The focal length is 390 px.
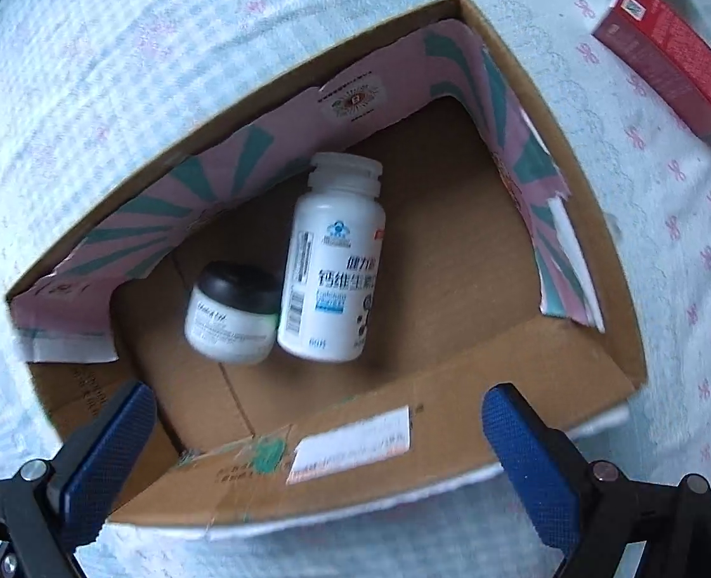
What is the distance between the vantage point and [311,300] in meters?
0.187

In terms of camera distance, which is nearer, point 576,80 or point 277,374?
point 576,80

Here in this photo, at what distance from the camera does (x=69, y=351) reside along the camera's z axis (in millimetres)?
211

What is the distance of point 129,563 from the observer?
1.101 ft

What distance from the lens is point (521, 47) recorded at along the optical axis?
18.5 cm

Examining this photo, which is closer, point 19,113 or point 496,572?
point 496,572

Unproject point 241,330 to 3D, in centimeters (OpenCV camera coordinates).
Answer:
(-5.9, 2.2, 19.8)

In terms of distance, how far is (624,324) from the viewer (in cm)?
11.8

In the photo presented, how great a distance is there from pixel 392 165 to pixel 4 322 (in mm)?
460

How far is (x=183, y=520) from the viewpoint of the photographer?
169 millimetres

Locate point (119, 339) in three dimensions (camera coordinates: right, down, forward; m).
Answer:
(-0.180, 0.040, 0.258)

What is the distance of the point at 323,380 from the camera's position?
240 mm

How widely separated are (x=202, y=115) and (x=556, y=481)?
26.8cm

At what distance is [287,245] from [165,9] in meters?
0.219

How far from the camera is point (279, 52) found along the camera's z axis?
0.212m

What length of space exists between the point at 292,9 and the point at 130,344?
27.0 cm

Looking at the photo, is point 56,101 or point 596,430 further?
point 56,101
